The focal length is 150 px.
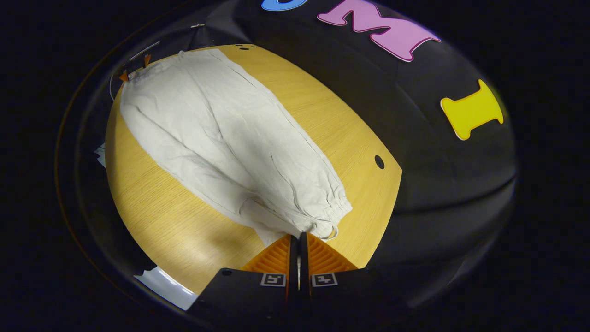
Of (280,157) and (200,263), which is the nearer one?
(200,263)

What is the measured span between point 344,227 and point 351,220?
3.1 cm

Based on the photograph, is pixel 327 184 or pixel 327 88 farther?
pixel 327 88

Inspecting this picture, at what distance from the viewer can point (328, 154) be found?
0.36 metres

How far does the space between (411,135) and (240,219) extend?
0.62 meters

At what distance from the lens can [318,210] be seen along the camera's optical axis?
0.837ft

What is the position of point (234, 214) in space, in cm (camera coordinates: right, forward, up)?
(-8.8, 19.0, -7.2)

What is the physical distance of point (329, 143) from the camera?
381 millimetres

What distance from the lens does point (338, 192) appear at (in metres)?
0.29

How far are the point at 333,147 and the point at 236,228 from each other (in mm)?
317

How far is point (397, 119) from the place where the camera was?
427 mm

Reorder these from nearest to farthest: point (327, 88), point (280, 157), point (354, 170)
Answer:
point (280, 157)
point (354, 170)
point (327, 88)

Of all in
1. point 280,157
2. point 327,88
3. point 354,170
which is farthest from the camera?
point 327,88

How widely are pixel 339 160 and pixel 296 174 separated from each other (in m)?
0.16

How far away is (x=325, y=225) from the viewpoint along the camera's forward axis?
247mm

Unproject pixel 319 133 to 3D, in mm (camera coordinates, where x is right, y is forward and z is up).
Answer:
(64, 381, 109)

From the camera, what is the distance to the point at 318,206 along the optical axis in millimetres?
258

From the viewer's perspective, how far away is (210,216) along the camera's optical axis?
0.18 meters

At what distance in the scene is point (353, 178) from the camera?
36.3 cm

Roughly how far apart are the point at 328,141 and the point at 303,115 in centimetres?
11.1

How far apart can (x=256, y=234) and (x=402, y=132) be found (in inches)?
23.77

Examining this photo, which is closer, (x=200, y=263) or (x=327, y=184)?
(x=200, y=263)

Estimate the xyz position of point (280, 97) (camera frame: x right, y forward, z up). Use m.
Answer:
(-0.043, 0.379, 0.236)
